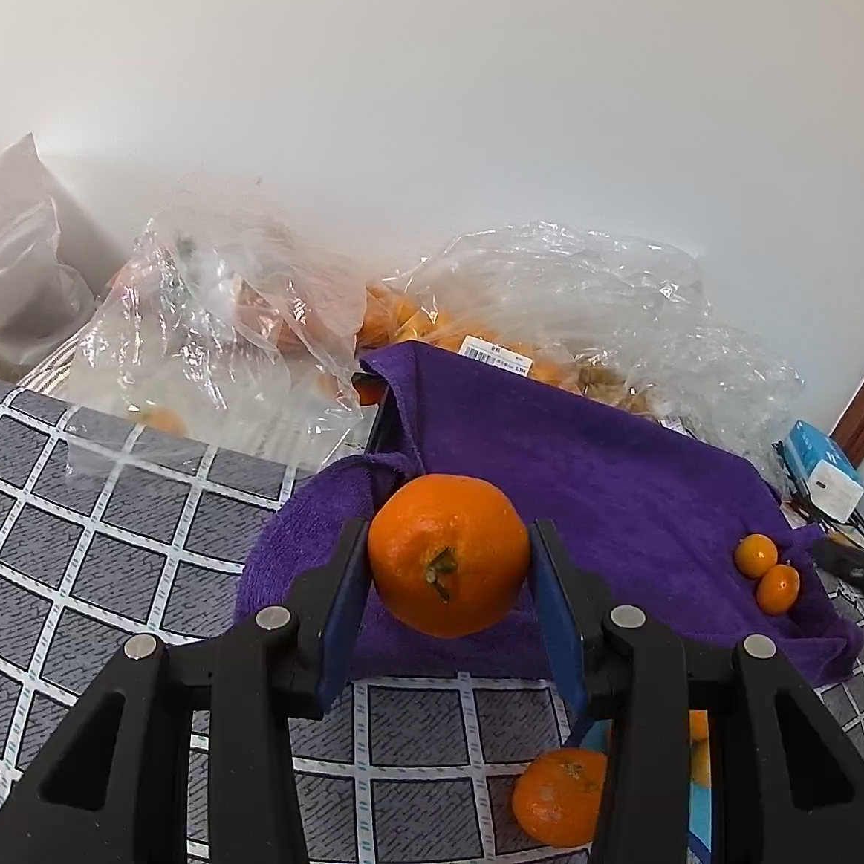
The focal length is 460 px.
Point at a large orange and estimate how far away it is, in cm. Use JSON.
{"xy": [449, 550], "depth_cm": 10.2}
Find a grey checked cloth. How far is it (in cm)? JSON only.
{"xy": [396, 775], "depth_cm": 12.3}
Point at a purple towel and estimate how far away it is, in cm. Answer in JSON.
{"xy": [648, 507], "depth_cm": 30.5}
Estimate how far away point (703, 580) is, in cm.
25.3
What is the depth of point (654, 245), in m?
0.410
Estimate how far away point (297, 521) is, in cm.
15.8
